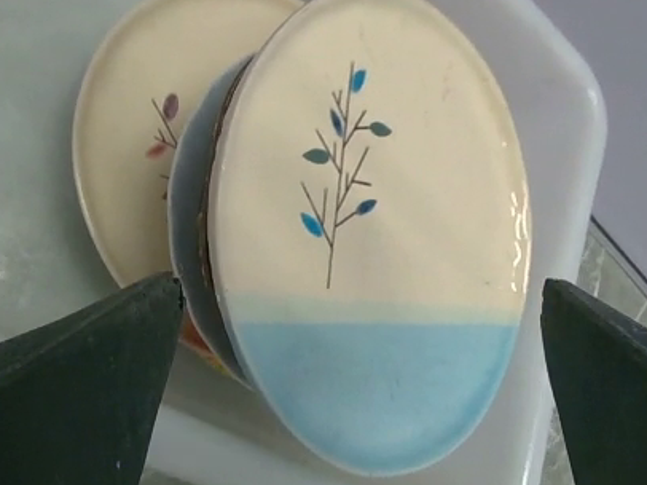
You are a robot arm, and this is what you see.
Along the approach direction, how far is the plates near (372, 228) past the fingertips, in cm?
8.1
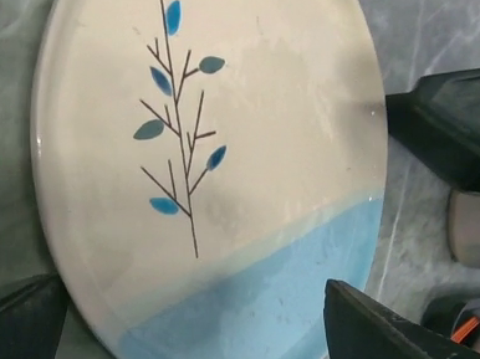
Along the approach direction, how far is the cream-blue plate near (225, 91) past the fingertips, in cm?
8.1
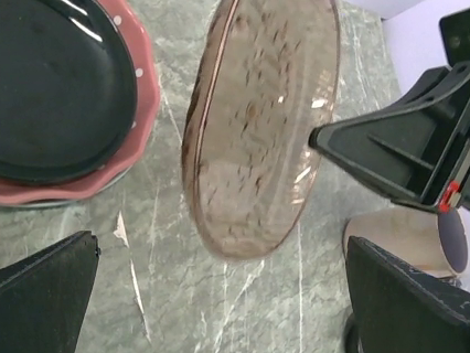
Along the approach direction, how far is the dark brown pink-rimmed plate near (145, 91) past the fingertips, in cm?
18.5
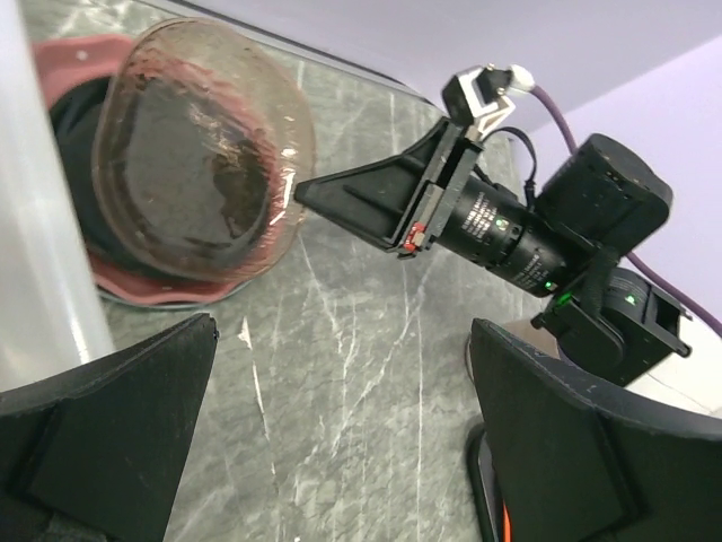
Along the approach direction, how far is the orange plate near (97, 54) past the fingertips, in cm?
22.4
